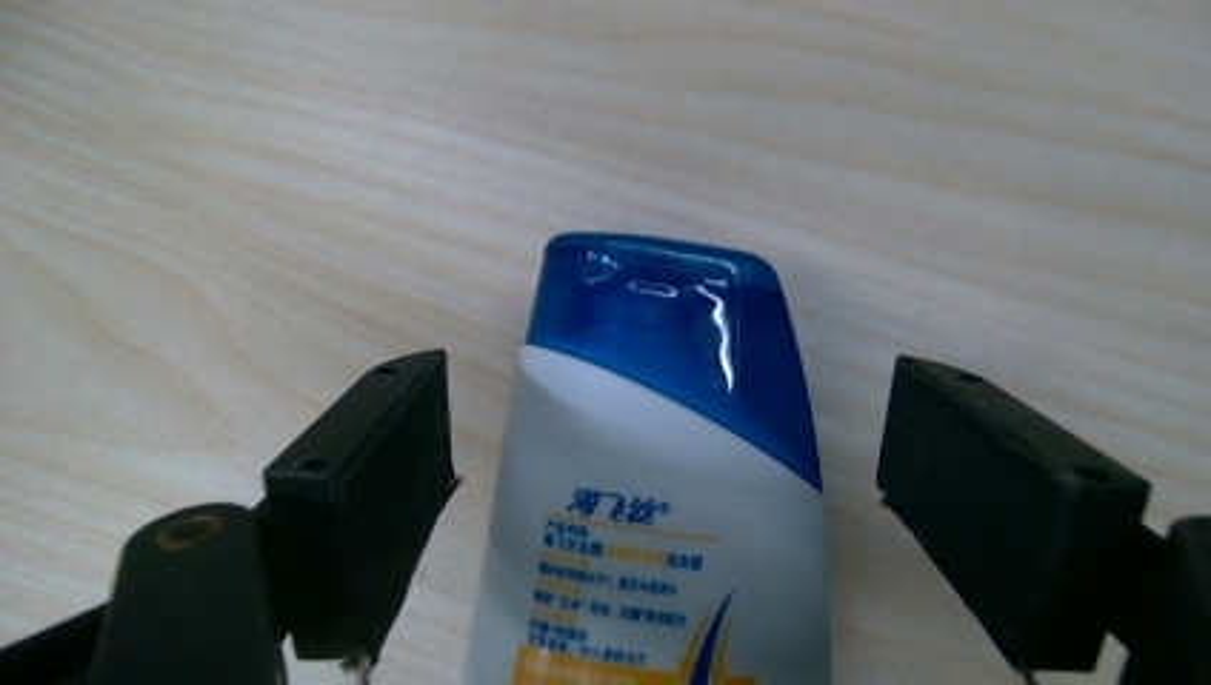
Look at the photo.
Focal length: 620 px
> Suppose you tipped the photo onto its side so its top edge faced right. Which of the bottle near column 652, row 583 or the blue cap near column 658, row 306 would sit nearer the right edge?
the blue cap
> Measuring in pixels up from the bottom edge of the photo, is the blue cap near column 658, row 306 at a lesser height than the bottle near column 652, row 583?
no
